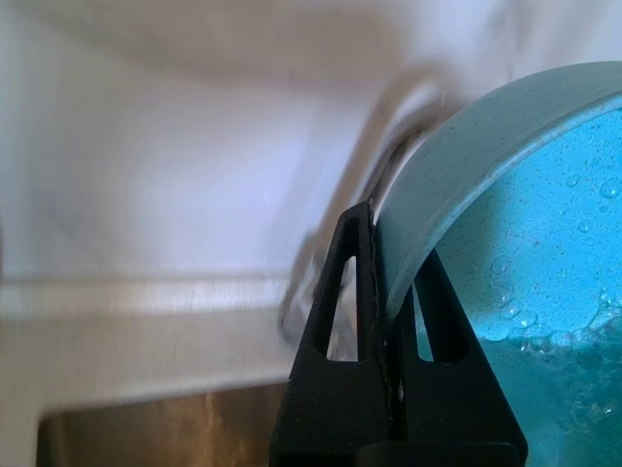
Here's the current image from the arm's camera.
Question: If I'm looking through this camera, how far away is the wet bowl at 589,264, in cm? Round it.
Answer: 16 centimeters

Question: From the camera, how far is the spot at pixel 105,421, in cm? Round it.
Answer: 42 centimeters

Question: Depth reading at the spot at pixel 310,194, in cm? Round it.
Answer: 52 centimeters

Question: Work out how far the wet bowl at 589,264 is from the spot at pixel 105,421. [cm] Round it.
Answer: 42 centimeters

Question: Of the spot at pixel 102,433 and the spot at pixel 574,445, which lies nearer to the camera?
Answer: the spot at pixel 574,445

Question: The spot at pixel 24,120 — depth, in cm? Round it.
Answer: 36 centimeters

